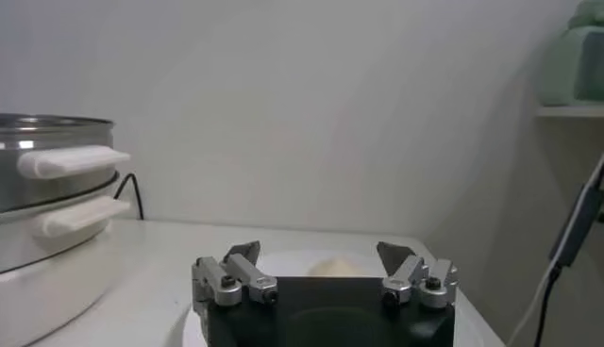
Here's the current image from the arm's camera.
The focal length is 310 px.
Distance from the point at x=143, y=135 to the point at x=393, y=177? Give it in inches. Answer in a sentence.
The distance of the point at x=393, y=177 from the point at x=143, y=135 is about 20.0 inches.

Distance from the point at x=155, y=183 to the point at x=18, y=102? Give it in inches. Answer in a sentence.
The distance of the point at x=18, y=102 from the point at x=155, y=183 is about 12.6 inches.

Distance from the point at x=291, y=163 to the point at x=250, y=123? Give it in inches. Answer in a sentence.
The distance of the point at x=250, y=123 from the point at x=291, y=163 is about 4.4 inches.

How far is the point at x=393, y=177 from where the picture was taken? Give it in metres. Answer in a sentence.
From the viewpoint of this photo, the point at x=393, y=177 is 0.610 metres away.

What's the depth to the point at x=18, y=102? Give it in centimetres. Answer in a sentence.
From the viewpoint of this photo, the point at x=18, y=102 is 62.7 centimetres away.

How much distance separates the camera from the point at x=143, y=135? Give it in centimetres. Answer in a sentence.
Along the camera's viewing axis, the point at x=143, y=135 is 62.3 centimetres out.

